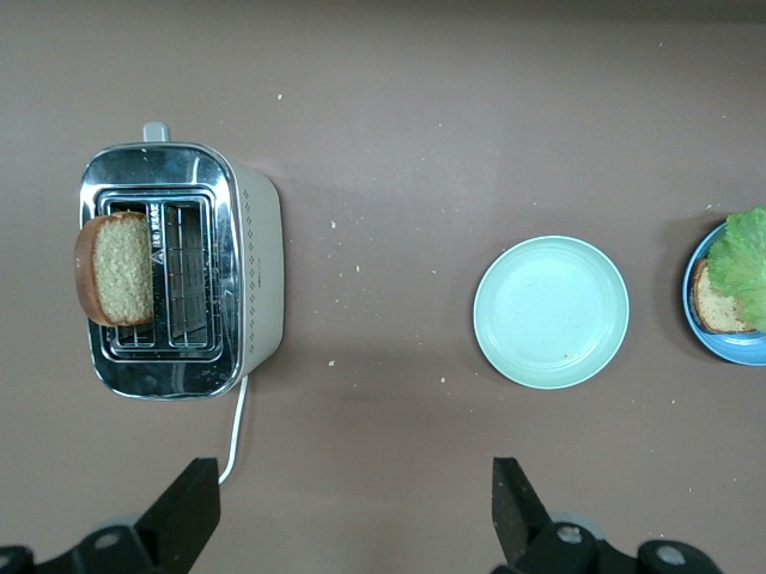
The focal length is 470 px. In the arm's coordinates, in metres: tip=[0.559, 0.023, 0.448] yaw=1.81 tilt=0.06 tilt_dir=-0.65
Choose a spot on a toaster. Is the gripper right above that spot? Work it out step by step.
Toaster: at (211, 209)
Going straight down, the gripper lands at: (394, 297)
Gap right in the picture: about -0.163 m
Gap up in the picture: about 0.108 m
Picture right, in the arm's axes = (cos(yaw), sin(yaw)) = (cos(1.81), sin(1.81)) = (-0.237, 0.972)
Picture up, in the arm's axes = (-sin(yaw), cos(yaw)) = (-0.972, -0.237)
Move = gap right * picture right + gap up * picture up = -0.163 * (-0.237, 0.972) + 0.108 * (-0.972, -0.237) = (-0.066, -0.184) m
Goal = tip + move = (0.559, 0.023) + (-0.066, -0.184) = (0.493, -0.161) m
Distance to move = sqrt((-0.066)^2 + (-0.184)^2) = 0.195 m
Lined up (within 0.02 m)? 0.195 >= 0.02, so no
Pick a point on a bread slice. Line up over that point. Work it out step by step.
Bread slice: at (113, 256)
Going straight down, the gripper lands at: (394, 297)
Gap right in the picture: about -0.244 m
Gap up in the picture: about 0.067 m
Picture right, in the arm's axes = (cos(yaw), sin(yaw)) = (cos(1.81), sin(1.81)) = (-0.237, 0.972)
Picture up, in the arm's axes = (-sin(yaw), cos(yaw)) = (-0.972, -0.237)
Move = gap right * picture right + gap up * picture up = -0.244 * (-0.237, 0.972) + 0.067 * (-0.972, -0.237) = (-0.007, -0.253) m
Goal = tip + move = (0.559, 0.023) + (-0.007, -0.253) = (0.552, -0.230) m
Distance to move = sqrt((-0.007)^2 + (-0.253)^2) = 0.253 m
Lined up already (within 0.02 m)? 0.253 >= 0.02, so no
